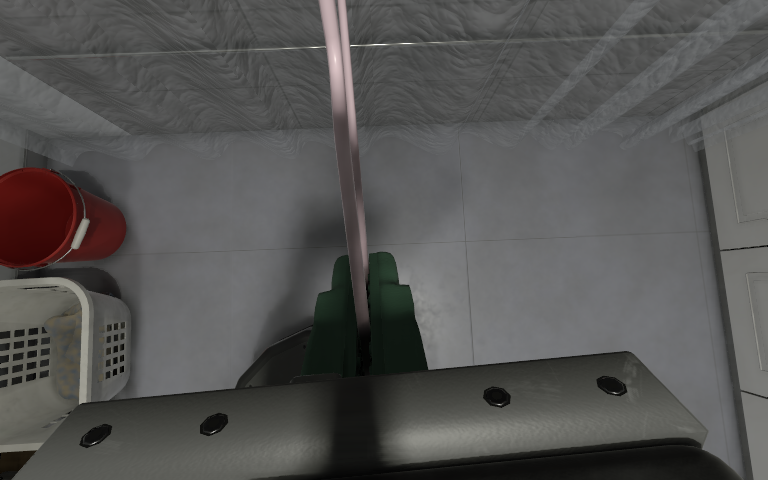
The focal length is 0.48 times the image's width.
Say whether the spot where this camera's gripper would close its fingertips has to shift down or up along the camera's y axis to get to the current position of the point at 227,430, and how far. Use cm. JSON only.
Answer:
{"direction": "down", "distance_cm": 1.8}

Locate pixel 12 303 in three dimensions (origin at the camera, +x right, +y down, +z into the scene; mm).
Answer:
(-1077, 184, 1094)

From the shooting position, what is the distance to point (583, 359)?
7.4 cm

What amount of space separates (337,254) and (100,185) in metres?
0.861

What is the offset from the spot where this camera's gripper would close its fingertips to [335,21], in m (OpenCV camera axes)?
(-0.004, -0.065, -0.075)

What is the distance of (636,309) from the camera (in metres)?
1.268

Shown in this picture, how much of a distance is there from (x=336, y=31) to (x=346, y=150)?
2.8 cm

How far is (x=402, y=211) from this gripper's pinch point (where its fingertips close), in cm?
114.9

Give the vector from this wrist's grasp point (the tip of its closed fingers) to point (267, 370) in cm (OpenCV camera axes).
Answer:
(-30.0, 33.0, 83.5)

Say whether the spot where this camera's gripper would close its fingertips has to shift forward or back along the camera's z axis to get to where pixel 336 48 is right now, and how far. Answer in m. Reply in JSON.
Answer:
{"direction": "back", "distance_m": 0.071}

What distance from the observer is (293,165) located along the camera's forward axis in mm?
1322

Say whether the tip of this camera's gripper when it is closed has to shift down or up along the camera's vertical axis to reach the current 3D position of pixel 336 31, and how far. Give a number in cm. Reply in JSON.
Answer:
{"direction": "up", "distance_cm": 6.4}

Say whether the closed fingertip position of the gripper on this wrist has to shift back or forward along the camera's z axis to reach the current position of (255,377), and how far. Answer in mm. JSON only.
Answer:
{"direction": "forward", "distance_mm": 832}

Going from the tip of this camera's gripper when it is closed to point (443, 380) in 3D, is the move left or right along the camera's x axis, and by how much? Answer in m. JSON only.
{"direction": "right", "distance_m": 0.019}

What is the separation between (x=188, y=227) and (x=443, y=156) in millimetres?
916

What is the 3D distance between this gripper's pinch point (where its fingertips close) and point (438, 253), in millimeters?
1141

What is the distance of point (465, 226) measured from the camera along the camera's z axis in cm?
129.9

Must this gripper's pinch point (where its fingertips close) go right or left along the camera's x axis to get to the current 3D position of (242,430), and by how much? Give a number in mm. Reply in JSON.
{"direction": "left", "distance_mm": 17}

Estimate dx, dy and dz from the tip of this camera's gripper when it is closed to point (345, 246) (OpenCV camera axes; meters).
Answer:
(-0.124, 0.008, 1.126)

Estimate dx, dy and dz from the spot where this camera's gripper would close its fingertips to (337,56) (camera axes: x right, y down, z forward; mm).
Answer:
(-4, -60, -70)
